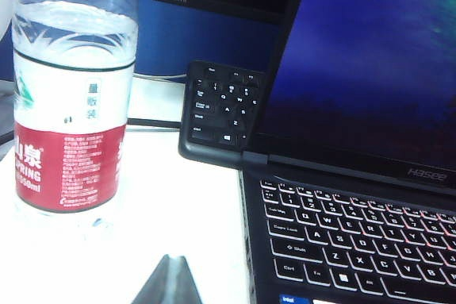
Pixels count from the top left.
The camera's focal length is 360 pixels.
Input: Along the line the hand is pointing, how far ahead of the fingertips does the separate black keyboard at x=218, y=109 lie? Report lengths in cm. Digits only.
Output: 28.4
Input: Ignoring left-right and up-down, how far ahead of the fingers along the tool axis is the lid at x=369, y=42? Report lengths in cm. Digits only.
Output: 20.7
Input: is the lid at x=369, y=42 more right than the gripper fingers
Reply YES or NO.
Output: YES
Input: distance left right from fingers to the separate black keyboard at x=218, y=109? Report lengths in cm.
Output: right: 1.7
